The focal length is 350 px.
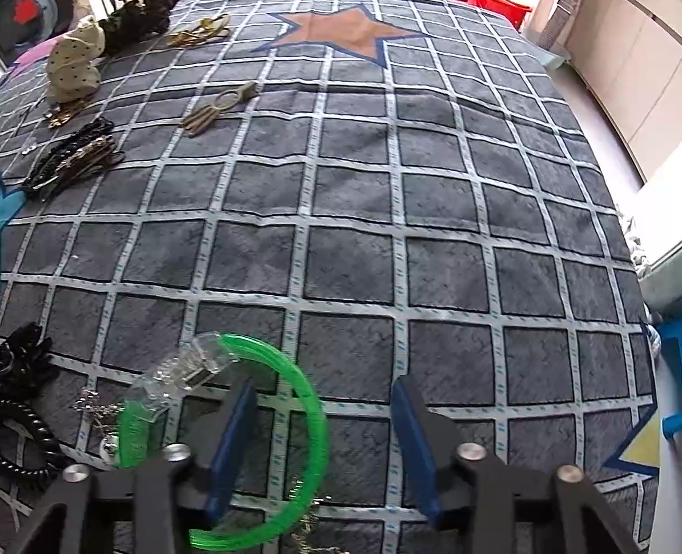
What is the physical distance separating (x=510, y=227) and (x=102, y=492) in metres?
0.193

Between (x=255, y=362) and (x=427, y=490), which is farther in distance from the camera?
(x=255, y=362)

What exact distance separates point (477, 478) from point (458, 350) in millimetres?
72

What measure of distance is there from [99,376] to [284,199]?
11.7 cm

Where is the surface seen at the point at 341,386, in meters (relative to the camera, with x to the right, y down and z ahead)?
(0.000, 0.041, 0.126)

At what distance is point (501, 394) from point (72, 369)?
0.186 m

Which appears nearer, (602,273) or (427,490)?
(427,490)

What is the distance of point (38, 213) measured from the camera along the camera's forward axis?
15.8 cm

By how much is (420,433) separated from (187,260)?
11.9cm

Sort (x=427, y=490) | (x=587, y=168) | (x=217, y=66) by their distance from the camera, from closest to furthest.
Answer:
(x=427, y=490) < (x=587, y=168) < (x=217, y=66)

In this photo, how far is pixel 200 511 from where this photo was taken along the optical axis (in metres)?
0.058

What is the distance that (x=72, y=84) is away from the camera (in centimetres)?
20.1

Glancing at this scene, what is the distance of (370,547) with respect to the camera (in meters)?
0.098

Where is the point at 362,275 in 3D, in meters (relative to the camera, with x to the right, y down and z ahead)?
(0.009, -0.001, 0.146)

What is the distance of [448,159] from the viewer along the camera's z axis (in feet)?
0.597

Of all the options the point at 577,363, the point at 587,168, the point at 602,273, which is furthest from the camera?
the point at 587,168

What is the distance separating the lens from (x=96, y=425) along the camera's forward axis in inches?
4.33

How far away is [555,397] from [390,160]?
5.56 inches

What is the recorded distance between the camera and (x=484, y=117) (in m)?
0.204

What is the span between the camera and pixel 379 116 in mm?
195

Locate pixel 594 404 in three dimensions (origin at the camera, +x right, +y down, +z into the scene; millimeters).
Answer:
(119, 56, 124)

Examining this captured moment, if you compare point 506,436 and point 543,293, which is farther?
point 543,293

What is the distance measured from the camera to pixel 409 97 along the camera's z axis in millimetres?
206
